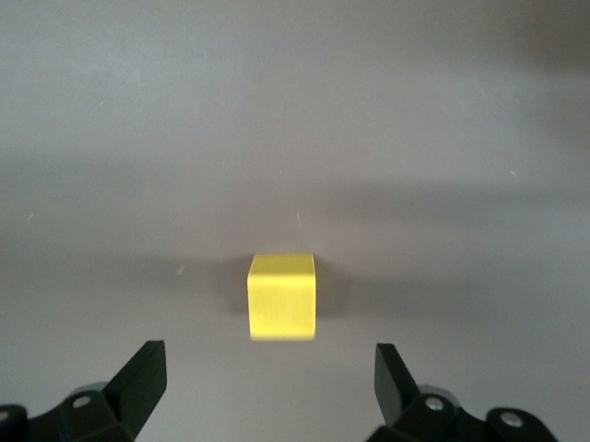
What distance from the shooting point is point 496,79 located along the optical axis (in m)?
0.26

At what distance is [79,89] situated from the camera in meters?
0.27

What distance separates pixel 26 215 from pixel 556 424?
0.52 metres

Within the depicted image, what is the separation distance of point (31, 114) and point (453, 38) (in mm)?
321

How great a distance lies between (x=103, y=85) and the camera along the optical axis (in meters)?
0.27

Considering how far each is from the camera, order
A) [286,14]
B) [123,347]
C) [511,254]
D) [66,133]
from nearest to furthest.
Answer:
[286,14]
[66,133]
[511,254]
[123,347]

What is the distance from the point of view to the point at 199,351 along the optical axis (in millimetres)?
324

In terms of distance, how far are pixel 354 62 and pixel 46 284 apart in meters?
0.32

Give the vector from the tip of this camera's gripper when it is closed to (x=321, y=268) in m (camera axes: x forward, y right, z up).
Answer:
(0.139, 0.031, 0.021)

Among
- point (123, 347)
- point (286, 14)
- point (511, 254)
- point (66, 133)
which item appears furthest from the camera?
point (123, 347)

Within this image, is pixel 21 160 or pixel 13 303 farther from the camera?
pixel 13 303

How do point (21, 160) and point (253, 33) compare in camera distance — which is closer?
point (253, 33)

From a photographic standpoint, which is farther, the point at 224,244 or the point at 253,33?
the point at 224,244

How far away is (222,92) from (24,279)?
237 mm

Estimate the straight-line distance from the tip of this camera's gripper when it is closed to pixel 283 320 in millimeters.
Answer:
101

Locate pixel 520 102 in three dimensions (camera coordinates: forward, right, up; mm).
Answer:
(266, 168, 90)

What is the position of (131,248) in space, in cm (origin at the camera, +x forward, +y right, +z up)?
(29.9, -14.0, -2.2)

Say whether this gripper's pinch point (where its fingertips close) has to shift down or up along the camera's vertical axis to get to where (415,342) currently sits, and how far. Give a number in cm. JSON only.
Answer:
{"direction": "down", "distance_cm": 4.8}

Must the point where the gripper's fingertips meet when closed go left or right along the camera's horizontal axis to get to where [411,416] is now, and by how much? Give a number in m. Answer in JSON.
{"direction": "right", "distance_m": 0.043}

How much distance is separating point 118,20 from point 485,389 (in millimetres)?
437

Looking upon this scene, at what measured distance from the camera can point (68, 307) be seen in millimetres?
314

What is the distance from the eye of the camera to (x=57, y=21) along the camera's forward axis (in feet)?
0.84

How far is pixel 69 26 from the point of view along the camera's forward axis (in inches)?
10.07

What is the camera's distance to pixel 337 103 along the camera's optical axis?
0.27 metres

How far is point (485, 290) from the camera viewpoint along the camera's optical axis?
30.6 centimetres

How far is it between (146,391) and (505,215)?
0.28m

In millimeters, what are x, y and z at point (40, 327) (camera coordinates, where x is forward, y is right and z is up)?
(320, -233, -95)
